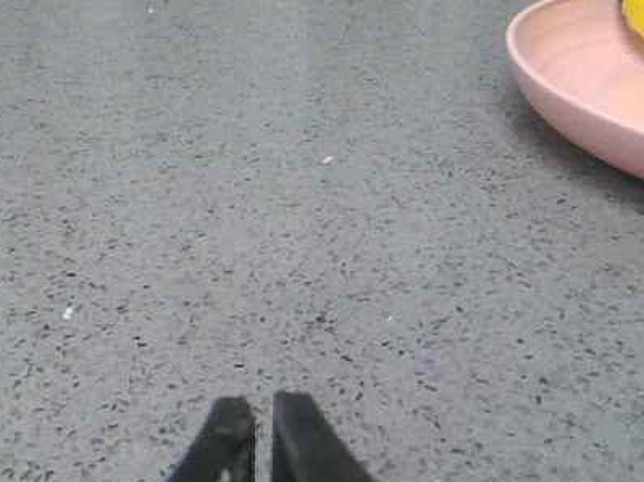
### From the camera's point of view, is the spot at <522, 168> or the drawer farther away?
I can't tell, because I don't see any drawer.

